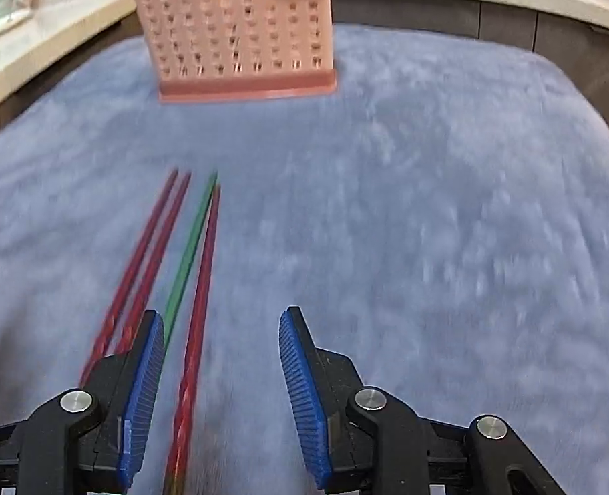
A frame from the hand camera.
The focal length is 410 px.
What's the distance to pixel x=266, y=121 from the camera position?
35.3 cm.
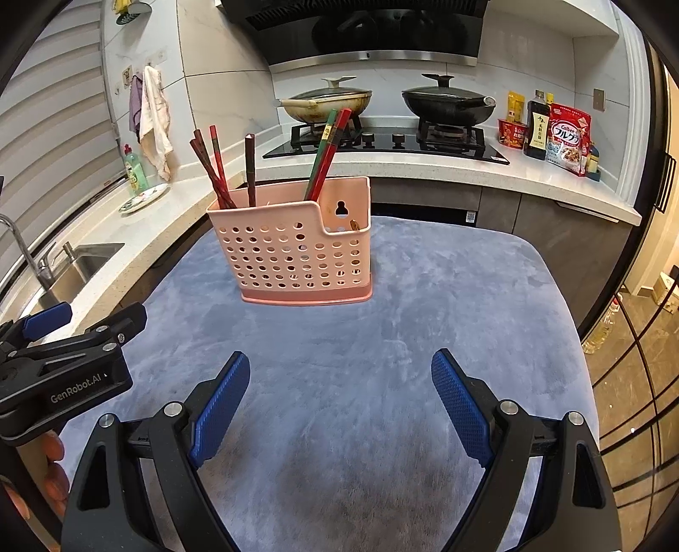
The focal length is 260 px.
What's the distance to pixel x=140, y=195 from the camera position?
69.5 cm.
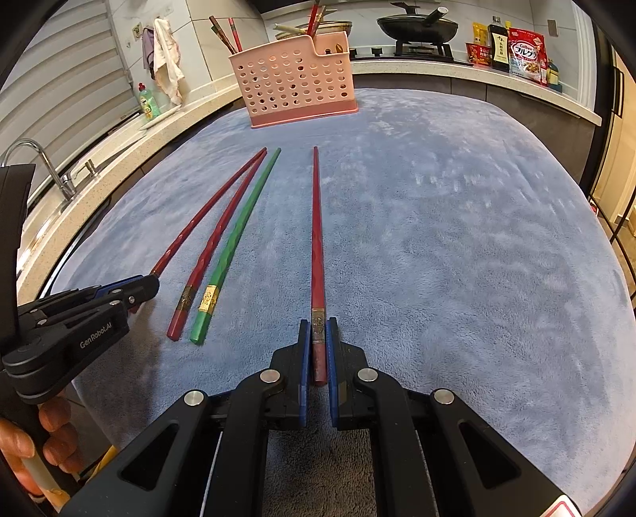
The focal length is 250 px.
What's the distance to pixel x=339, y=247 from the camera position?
15.7 cm.
